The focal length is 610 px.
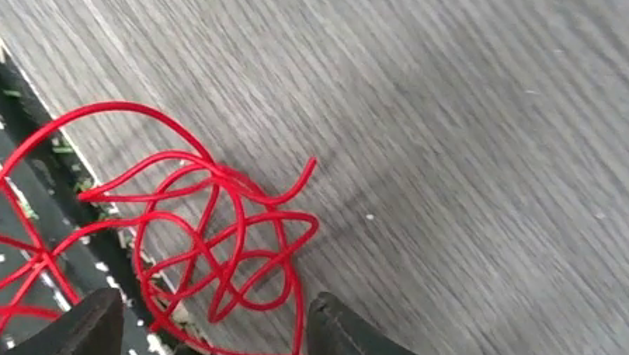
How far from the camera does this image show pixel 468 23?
0.158m

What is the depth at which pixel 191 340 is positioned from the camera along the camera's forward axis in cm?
17.1

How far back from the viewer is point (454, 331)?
16.2 cm

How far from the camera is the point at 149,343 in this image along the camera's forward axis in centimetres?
17.2

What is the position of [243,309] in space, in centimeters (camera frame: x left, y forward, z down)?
(2.0, 16.8, 3.7)

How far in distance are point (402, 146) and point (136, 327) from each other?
9.1 centimetres

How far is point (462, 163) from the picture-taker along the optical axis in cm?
16.0

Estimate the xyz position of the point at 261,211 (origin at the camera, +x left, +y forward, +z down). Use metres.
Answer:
(0.015, 0.165, 0.009)

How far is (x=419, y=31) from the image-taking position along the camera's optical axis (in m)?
0.160

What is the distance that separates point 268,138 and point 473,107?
52 mm

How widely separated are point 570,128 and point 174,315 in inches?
4.50

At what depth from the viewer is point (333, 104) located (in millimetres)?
163

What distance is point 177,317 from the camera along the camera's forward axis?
0.171 metres

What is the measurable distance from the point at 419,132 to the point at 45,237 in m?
0.111

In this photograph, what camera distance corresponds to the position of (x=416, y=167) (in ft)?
0.528

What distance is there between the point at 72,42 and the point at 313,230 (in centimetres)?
8.8

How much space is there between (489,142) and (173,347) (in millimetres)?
103

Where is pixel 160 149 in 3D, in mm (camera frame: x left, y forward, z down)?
(44, 168, -8)
